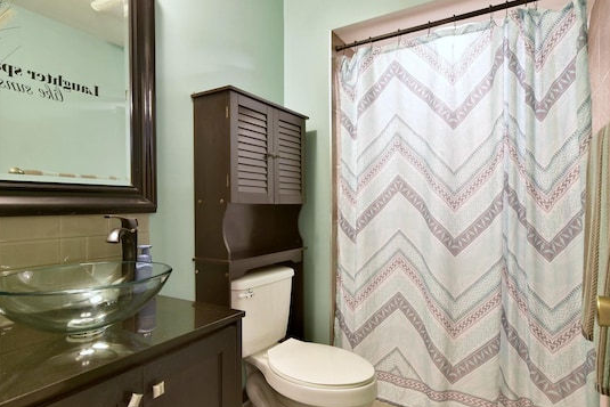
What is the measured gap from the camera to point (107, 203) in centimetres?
117

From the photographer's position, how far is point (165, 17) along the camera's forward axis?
141cm

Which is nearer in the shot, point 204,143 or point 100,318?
point 100,318

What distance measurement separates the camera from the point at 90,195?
3.69 ft

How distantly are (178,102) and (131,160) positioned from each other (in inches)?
13.8

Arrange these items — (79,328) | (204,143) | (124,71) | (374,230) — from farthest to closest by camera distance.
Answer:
(374,230), (204,143), (124,71), (79,328)

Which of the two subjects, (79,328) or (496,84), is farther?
(496,84)

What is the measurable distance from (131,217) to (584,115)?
183 cm

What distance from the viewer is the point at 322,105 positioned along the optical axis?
1989 millimetres

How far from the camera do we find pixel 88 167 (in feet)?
3.77

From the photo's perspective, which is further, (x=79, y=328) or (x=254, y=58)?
(x=254, y=58)

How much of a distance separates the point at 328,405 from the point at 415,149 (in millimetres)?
1218

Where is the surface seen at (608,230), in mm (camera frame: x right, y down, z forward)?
(685, 62, 770)

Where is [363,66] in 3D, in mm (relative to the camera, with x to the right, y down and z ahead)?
(321, -753, 1900)

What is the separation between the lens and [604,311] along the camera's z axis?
0.53 meters

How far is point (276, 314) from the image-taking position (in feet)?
5.54

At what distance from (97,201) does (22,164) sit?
0.72 feet

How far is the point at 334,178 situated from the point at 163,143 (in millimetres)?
945

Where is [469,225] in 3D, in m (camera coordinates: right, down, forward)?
(0.77, 0.10, 1.61)

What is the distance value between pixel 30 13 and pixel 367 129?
144 cm

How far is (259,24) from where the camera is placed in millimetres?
1935

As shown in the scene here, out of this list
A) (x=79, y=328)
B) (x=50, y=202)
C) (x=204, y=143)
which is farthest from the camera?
(x=204, y=143)

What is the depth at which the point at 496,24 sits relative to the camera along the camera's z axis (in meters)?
1.58
